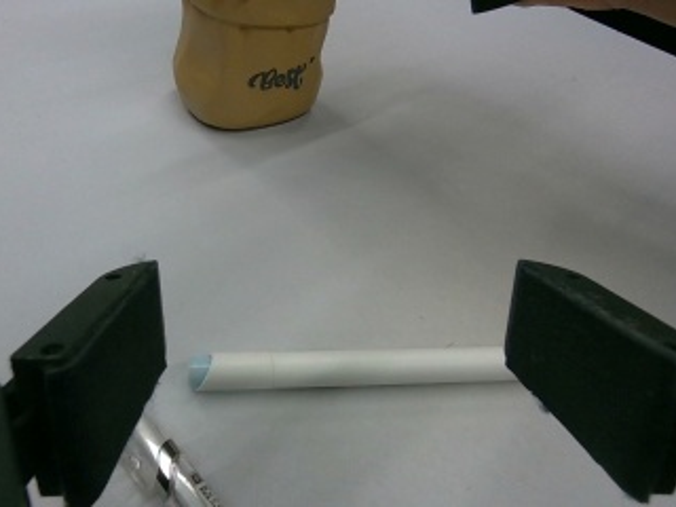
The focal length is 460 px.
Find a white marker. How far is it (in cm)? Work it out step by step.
Pixel: (341, 368)
Endpoints: (352, 352), (352, 386)
Span in pixels = 386 − 352 = 34 px
Physical span ≈ 1.2 cm
Distance = focal length × physical span ÷ span in pixels = 460 × 1.2 ÷ 34 = 16.2 cm
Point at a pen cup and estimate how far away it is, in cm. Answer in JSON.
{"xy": [252, 41], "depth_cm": 21.9}
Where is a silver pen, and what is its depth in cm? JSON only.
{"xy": [159, 467], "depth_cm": 13.3}
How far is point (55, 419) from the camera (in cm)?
6.4
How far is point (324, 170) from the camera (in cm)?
24.8
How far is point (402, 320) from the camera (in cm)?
18.9
